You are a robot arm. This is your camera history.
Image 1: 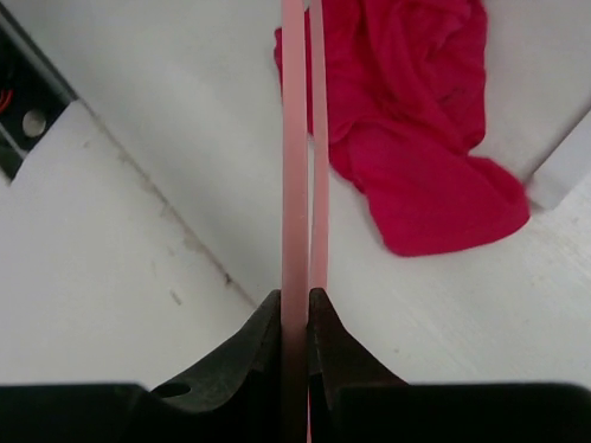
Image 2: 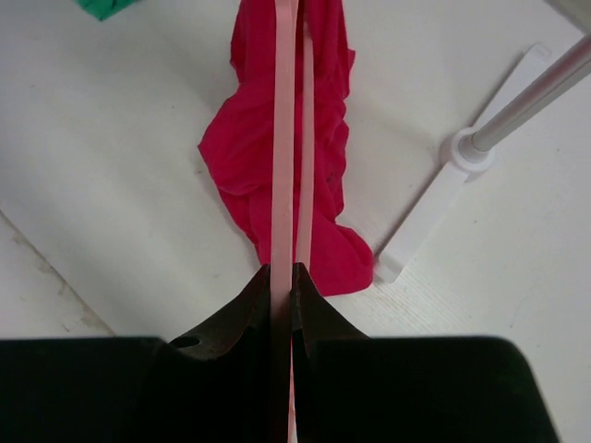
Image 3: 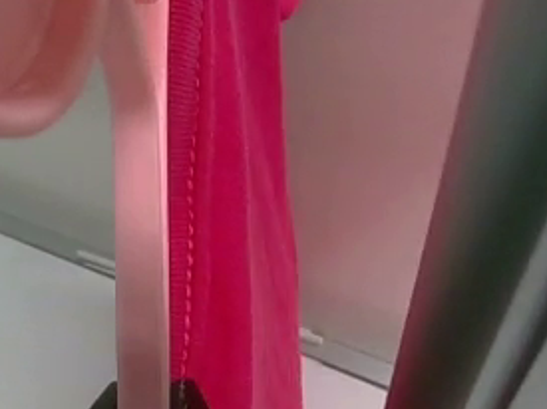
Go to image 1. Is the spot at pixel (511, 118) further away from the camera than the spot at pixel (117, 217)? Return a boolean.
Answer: false
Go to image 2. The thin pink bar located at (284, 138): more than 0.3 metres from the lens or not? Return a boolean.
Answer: false
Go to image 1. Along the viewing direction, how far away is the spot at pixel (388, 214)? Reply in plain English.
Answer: The distance between the lens and the spot at pixel (388, 214) is 0.377 metres.
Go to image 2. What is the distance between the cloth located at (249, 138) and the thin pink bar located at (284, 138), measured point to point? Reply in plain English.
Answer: The segment joining the cloth located at (249, 138) and the thin pink bar located at (284, 138) has a length of 0.227 metres.
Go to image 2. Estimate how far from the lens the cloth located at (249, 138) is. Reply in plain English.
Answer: The z-distance from the camera to the cloth located at (249, 138) is 0.362 metres.
